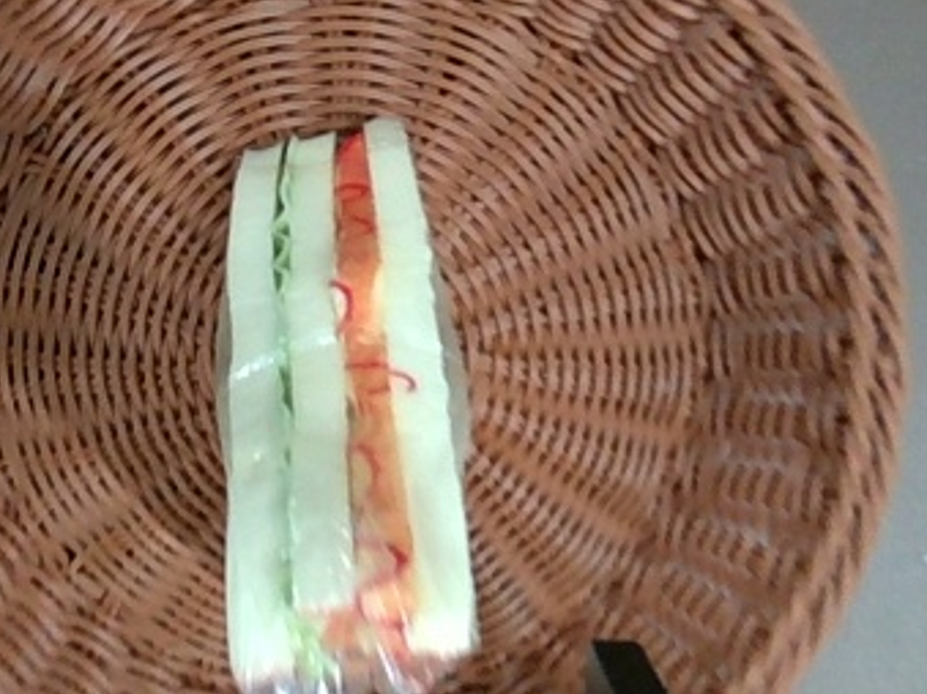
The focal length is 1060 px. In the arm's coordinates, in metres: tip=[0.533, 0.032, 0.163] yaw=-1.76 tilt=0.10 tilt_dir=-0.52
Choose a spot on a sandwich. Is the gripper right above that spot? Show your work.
Sandwich: pixel (345, 424)
Going straight down, the gripper lands at: (289, 567)
Error right in the picture ≈ 0.012 m
Error up in the picture ≈ 0.024 m
Picture right, in the arm's axes = (cos(yaw), sin(yaw)) = (cos(-1.76), sin(-1.76)) = (-0.188, -0.982)
Picture up, in the arm's axes = (-sin(yaw), cos(yaw)) = (0.982, -0.188)
Move = error right × picture right + error up × picture up = 0.012 × (-0.188, -0.982) + 0.024 × (0.982, -0.188) = (0.021, -0.016) m
New position = tip + move = (0.533, 0.032) + (0.021, -0.016) = (0.554, 0.016) m
Distance to move = √(0.021² + (-0.016)²) = 0.026 m
Lined up (within 0.02 m)? 0.026 ≥ 0.02, so no
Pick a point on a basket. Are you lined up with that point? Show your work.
Basket: pixel (25, 192)
Going straight down, the gripper lands at: (289, 567)
Error right in the picture ≈ -0.078 m
Error up in the picture ≈ 0.078 m
Picture right, in the arm's axes = (cos(yaw), sin(yaw)) = (cos(-1.76), sin(-1.76)) = (-0.188, -0.982)
Picture up, in the arm's axes = (-sin(yaw), cos(yaw)) = (0.982, -0.188)
Move = error right × picture right + error up × picture up = -0.078 × (-0.188, -0.982) + 0.078 × (0.982, -0.188) = (0.091, 0.062) m
New position = tip + move = (0.533, 0.032) + (0.091, 0.062) = (0.624, 0.094) m
Distance to move = √(0.091² + 0.062²) = 0.110 m
Lined up (within 0.02 m)? 0.110 ≥ 0.02, so no
